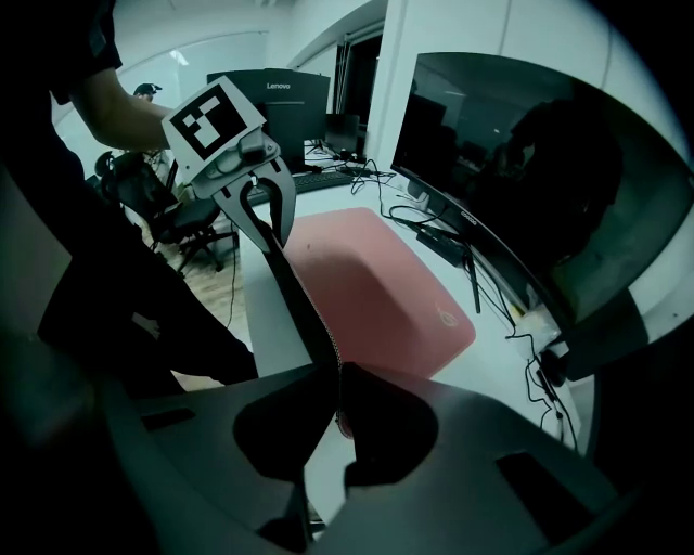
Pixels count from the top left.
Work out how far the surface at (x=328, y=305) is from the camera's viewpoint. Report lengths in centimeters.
about 26.7 cm
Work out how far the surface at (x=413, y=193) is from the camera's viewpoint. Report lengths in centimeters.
about 52.5 cm
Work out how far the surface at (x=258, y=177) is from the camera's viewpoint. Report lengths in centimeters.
about 15.5 cm
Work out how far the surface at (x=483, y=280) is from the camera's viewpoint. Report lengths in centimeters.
about 34.3 cm
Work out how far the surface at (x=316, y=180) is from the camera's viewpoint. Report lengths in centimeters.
about 51.9 cm
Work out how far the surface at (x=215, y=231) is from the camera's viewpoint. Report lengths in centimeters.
about 139.4 cm
